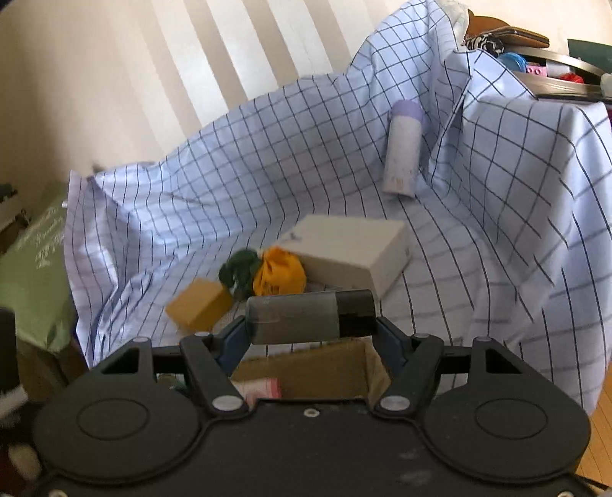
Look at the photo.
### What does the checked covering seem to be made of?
Fabric

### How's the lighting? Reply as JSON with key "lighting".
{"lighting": "soft indoor light, dimmer at the left"}

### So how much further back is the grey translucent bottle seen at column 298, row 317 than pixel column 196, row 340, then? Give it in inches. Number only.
1.3

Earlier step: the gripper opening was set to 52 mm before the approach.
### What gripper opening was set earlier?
52 mm

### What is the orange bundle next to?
The orange bundle is next to a dark green bundle, in front of the white box.

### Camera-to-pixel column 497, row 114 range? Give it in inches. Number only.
9.8

